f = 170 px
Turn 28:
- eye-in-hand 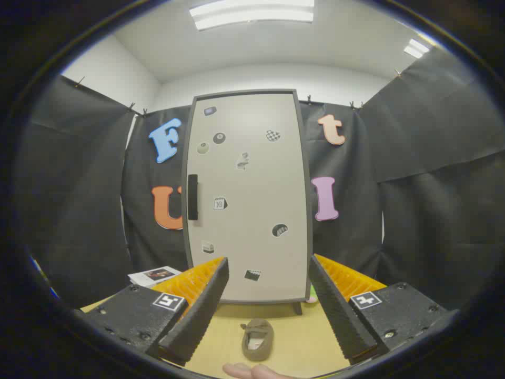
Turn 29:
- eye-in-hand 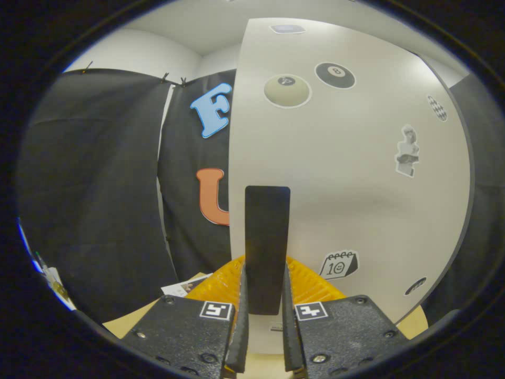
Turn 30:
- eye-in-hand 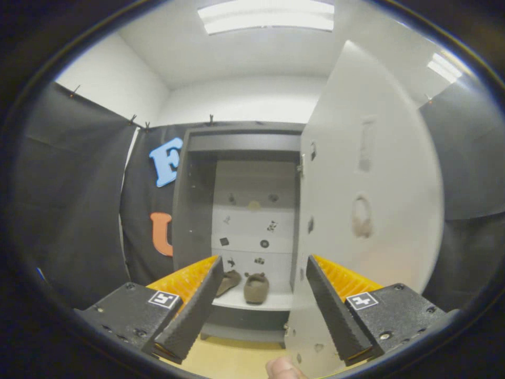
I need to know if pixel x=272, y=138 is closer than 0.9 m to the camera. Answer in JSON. {"value": true}
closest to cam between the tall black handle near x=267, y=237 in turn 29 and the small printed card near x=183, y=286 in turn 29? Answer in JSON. {"value": "tall black handle"}
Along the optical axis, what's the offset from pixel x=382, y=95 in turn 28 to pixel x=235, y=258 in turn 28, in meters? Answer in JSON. {"value_m": -0.27}
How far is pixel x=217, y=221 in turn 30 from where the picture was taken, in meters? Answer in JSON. {"value_m": 0.72}
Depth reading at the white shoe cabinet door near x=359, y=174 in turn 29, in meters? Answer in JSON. {"value_m": 0.15}
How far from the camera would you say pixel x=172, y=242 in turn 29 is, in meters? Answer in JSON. {"value_m": 0.93}
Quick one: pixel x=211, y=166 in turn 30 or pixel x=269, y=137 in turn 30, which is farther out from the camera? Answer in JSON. {"value": "pixel x=211, y=166 in turn 30"}
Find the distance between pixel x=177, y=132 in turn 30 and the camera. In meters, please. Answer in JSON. {"value_m": 1.15}
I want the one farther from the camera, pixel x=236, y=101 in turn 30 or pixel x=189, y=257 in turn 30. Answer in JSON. {"value": "pixel x=236, y=101 in turn 30"}
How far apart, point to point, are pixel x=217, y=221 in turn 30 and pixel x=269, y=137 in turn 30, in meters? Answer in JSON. {"value_m": 0.46}
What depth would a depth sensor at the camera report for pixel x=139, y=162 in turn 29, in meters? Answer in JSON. {"value_m": 0.80}
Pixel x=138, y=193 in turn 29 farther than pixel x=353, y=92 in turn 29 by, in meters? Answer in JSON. {"value_m": 0.64}
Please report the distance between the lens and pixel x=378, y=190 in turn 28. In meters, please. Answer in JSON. {"value_m": 0.97}
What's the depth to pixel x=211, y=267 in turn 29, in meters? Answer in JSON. {"value_m": 0.83}
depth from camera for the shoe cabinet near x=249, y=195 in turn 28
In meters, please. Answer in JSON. {"value_m": 0.50}
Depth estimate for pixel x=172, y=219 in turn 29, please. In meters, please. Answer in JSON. {"value_m": 0.91}
